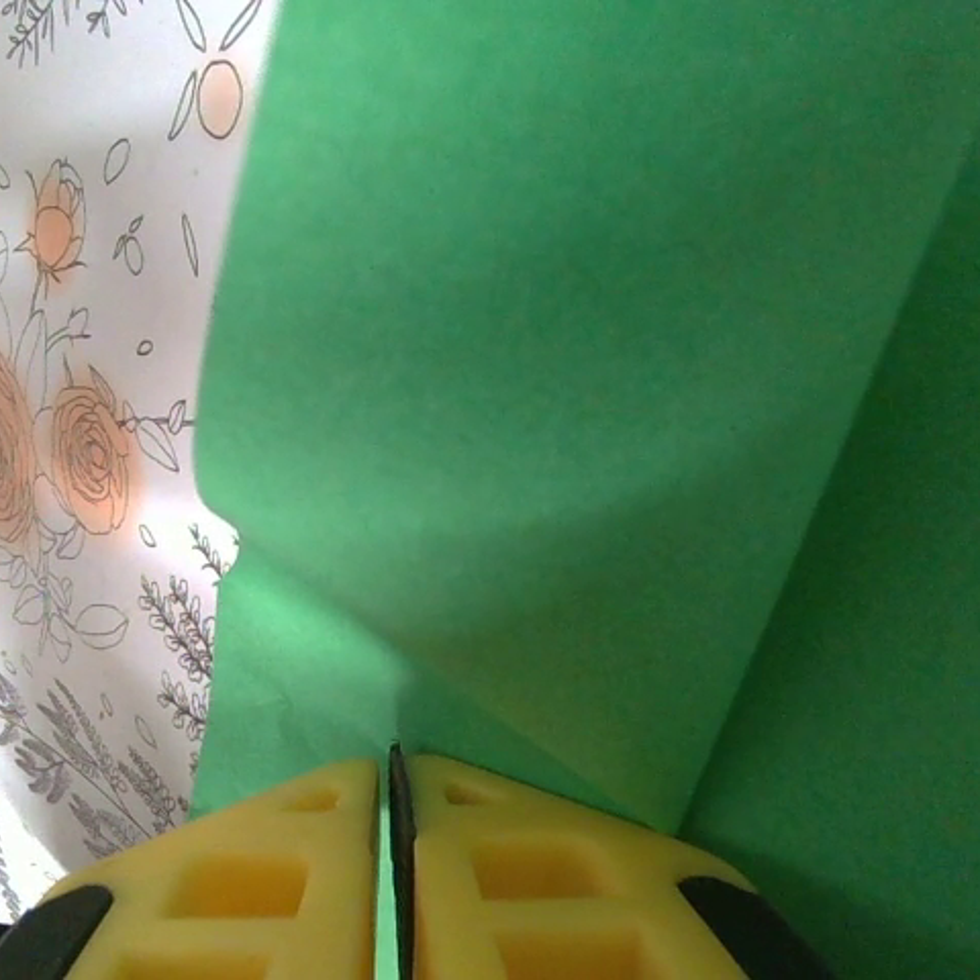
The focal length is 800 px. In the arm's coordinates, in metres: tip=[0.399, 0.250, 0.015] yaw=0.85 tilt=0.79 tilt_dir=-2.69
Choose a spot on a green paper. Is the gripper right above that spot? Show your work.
Green paper: at (574, 256)
Going straight down, the gripper lands at: (409, 784)
Error right in the image ≈ 0.024 m
Error up in the image ≈ 0.058 m
Image right, in the arm's axes = (cos(yaw), sin(yaw)) = (cos(0.85), sin(0.85)) = (0.660, 0.751)
Image up, in the arm's axes = (-sin(yaw), cos(yaw)) = (-0.751, 0.660)
Move = error right × image right + error up × image up = 0.024 × (0.660, 0.751) + 0.058 × (-0.751, 0.660) = (-0.028, 0.056) m
New position = tip + move = (0.399, 0.250) + (-0.028, 0.056) = (0.371, 0.306) m
Length of the move = √((-0.028)² + 0.056²) = 0.063 m
Lined up (within 0.02 m)? 0.063 ≥ 0.02, so no
